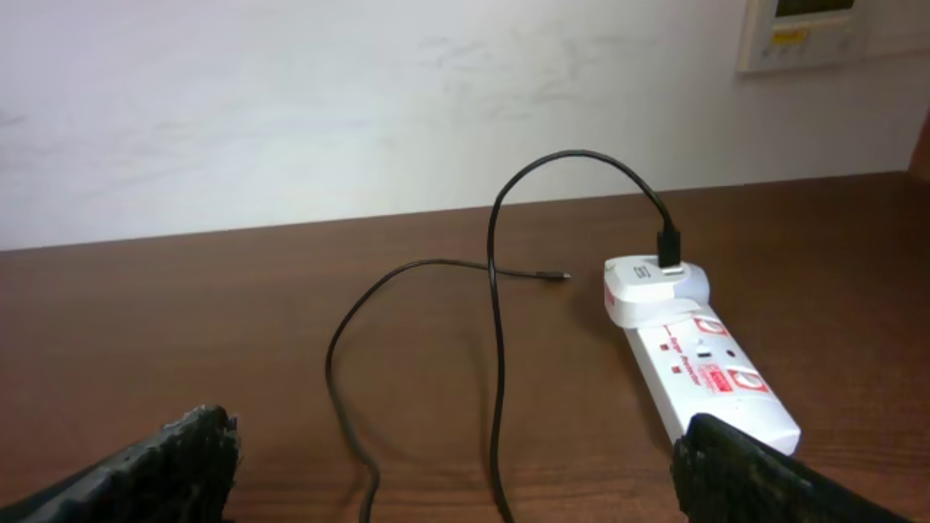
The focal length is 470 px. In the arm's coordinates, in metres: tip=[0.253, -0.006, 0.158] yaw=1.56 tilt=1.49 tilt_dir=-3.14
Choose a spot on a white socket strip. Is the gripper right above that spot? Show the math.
White socket strip: pixel (714, 381)
Spot straight below the gripper: below the image
Gap right in the image ≈ 0.141 m
Gap up in the image ≈ 0.155 m
Image right, in the arm's axes = (cos(yaw), sin(yaw)) = (cos(1.56), sin(1.56)) = (0.011, 1.000)
Image up, in the arm's axes = (-sin(yaw), cos(yaw)) = (-1.000, 0.011)
Move = gap right × image right + gap up × image up = 0.141 × (0.011, 1.000) + 0.155 × (-1.000, 0.011) = (-0.153, 0.143) m
Target = tip + move = (0.253, -0.006) + (-0.153, 0.143) = (0.100, 0.137) m
Length of the move = √((-0.153)² + 0.143²) = 0.209 m
Lined up (within 0.02 m)? 0.209 ≥ 0.02, so no
